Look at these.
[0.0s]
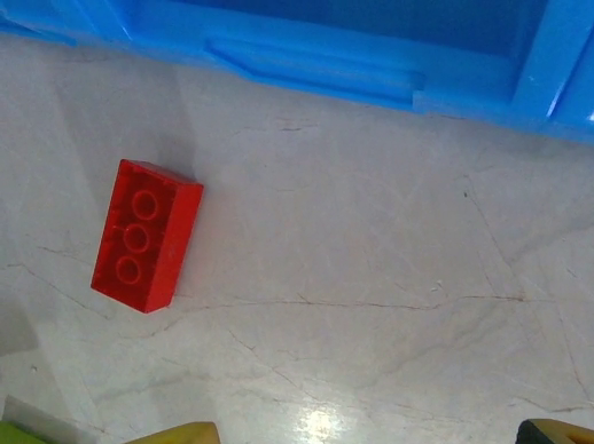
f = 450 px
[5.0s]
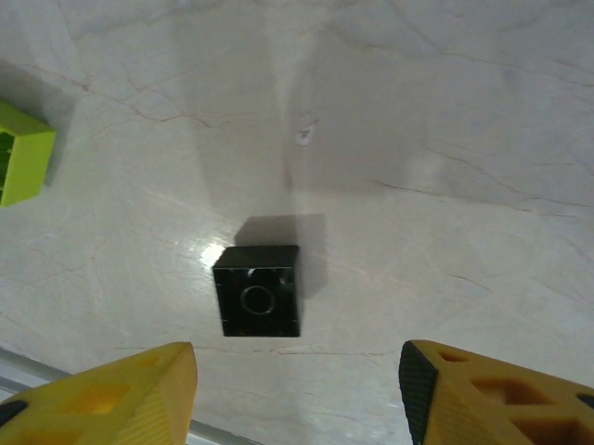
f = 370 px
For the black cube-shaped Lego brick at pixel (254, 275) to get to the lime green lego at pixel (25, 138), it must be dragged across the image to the left.
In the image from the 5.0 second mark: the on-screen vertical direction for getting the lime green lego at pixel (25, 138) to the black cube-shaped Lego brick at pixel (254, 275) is down
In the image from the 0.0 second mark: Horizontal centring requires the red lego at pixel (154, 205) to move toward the right.
